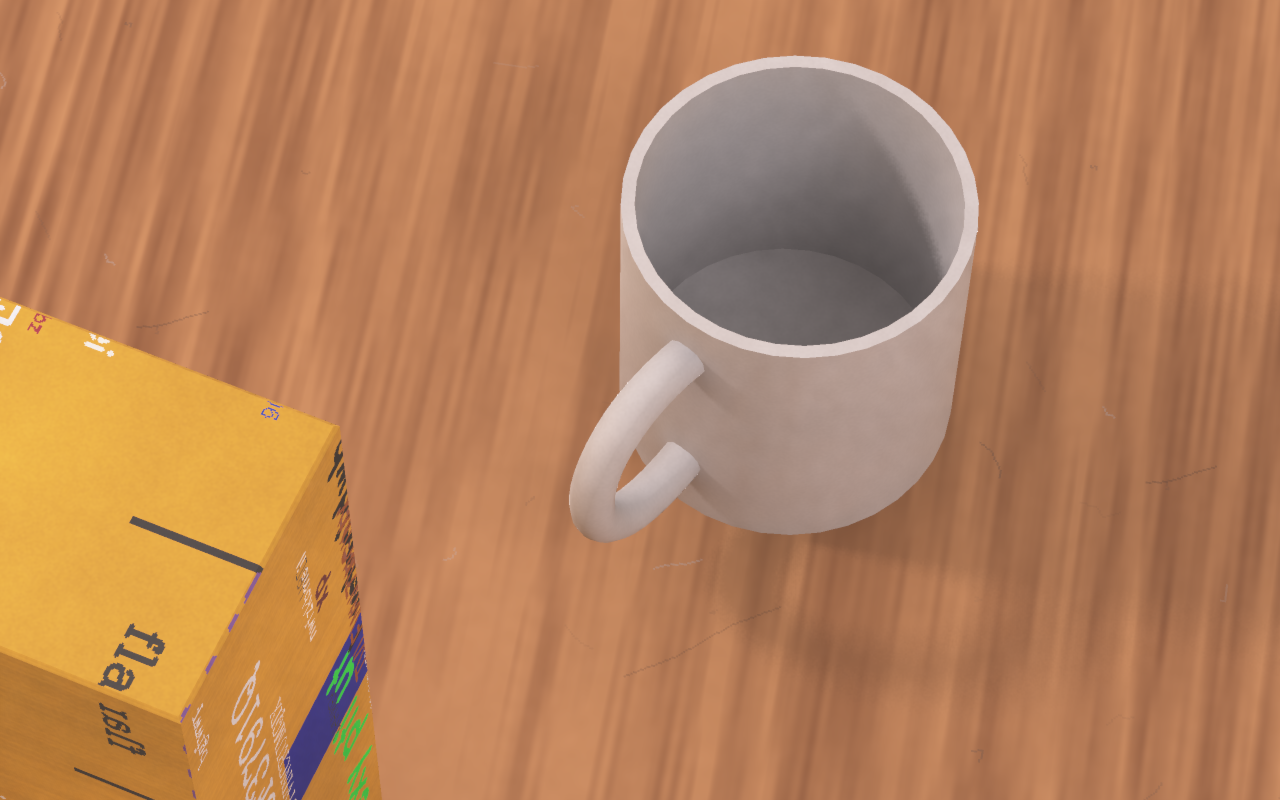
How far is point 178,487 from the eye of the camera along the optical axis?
722 mm

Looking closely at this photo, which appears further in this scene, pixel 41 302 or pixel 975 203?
pixel 41 302

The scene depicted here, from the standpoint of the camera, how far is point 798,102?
0.92 m

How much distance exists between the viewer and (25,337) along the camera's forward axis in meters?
0.74

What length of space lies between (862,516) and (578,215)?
10.5cm

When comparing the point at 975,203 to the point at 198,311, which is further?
the point at 198,311

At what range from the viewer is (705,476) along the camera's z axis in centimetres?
93.1

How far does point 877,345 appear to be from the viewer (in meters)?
0.88

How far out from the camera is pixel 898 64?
1010 millimetres

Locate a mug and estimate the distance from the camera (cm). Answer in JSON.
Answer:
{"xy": [785, 257], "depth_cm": 97.7}

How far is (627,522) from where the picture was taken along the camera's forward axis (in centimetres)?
91.2

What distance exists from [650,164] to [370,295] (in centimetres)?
9.8

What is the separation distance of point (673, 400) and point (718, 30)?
137 mm

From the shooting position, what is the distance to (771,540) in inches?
37.16

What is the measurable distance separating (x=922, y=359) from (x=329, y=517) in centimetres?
19.5

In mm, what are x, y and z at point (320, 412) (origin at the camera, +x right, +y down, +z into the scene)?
(-74, 3, 960)

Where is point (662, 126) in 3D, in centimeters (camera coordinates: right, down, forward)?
(0.5, -6.0, 90.4)
